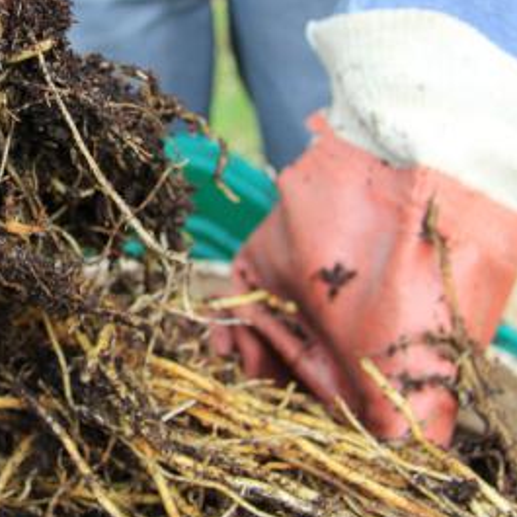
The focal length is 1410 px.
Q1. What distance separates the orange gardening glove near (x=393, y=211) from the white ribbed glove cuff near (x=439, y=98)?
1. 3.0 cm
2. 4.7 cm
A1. 2.

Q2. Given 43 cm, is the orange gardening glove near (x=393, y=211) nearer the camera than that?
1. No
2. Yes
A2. 1.

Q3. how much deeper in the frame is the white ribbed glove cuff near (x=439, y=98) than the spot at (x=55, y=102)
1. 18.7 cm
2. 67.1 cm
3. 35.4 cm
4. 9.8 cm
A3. 4.

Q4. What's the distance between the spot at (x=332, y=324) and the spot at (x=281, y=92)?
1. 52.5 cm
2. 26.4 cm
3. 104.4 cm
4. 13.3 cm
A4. 2.

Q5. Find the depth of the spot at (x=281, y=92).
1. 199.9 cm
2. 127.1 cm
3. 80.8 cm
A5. 3.

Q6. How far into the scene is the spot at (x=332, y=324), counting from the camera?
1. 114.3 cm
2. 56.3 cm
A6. 2.

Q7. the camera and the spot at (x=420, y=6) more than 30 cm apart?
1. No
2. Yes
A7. 2.

